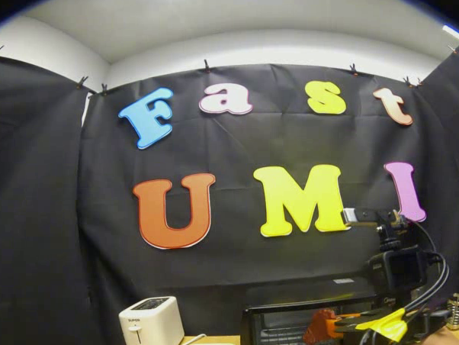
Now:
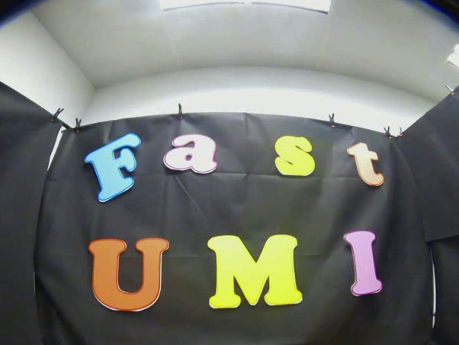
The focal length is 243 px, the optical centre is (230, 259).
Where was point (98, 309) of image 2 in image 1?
[147, 250]
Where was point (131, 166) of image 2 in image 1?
[167, 115]
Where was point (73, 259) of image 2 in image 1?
[117, 205]
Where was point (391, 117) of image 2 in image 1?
[407, 70]
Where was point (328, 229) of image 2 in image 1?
[368, 160]
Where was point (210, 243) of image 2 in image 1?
[256, 174]
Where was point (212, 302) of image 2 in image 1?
[263, 231]
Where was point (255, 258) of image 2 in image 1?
[301, 186]
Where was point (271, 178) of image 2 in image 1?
[306, 117]
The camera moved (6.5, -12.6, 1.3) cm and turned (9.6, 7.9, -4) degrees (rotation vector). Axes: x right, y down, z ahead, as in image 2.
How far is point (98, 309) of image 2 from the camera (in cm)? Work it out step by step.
Match in image 1: (147, 250)
Lens distortion: too large to triangulate
Depth by eye ≈ 75.5 cm
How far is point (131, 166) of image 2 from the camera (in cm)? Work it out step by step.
Match in image 1: (167, 115)
Lens distortion: too large to triangulate
Depth by eye ≈ 85.8 cm
